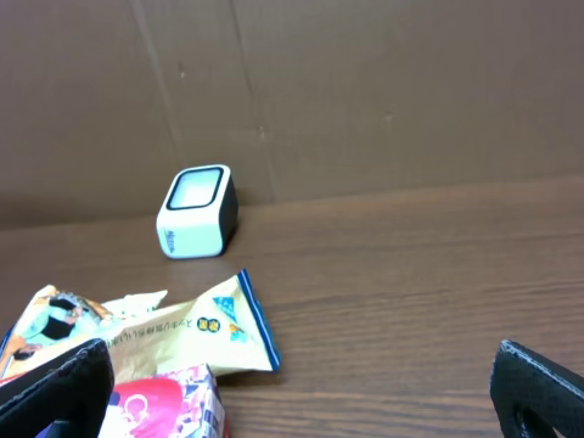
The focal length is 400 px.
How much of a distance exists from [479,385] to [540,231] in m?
0.245

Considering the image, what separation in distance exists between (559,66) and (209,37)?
477 mm

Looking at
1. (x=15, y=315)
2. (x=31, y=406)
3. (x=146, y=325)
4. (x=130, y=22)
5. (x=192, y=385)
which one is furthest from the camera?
(x=130, y=22)

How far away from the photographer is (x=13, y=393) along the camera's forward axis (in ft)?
0.220

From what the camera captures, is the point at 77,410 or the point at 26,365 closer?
the point at 77,410

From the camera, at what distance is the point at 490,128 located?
55.7 centimetres

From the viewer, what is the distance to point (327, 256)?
0.484 meters

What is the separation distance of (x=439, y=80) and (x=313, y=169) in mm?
225

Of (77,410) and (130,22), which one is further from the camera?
(130,22)

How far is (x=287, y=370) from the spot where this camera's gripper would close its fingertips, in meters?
0.255

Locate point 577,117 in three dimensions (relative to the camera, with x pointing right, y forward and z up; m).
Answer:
(0.393, 0.531, 0.140)

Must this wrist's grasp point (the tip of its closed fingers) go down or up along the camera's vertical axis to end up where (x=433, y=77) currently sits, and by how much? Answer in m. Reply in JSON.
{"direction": "up", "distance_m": 0.231}

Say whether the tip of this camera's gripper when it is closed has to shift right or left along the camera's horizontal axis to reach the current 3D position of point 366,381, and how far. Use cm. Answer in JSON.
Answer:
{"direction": "right", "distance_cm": 5.7}

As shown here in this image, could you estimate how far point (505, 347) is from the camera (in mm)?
90

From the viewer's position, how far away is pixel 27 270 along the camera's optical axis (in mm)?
598

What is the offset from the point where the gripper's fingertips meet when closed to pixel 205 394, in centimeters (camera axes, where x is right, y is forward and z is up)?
(-5.8, 16.1, -7.9)

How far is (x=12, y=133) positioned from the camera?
0.700m

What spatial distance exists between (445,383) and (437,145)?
0.385 meters

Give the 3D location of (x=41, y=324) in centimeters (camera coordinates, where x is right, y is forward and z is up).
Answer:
(-19.4, 30.7, -8.1)

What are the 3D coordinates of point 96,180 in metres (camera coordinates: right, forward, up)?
(-0.351, 0.714, 0.069)

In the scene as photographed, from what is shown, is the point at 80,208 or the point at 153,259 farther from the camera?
the point at 80,208

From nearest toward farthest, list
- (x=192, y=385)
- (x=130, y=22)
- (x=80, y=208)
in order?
(x=192, y=385) → (x=130, y=22) → (x=80, y=208)

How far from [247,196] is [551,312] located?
1.542ft

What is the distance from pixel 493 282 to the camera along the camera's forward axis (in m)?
0.384

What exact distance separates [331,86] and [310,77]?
33 mm

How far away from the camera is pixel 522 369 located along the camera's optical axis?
8.1 centimetres

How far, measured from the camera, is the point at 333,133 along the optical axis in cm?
60.0
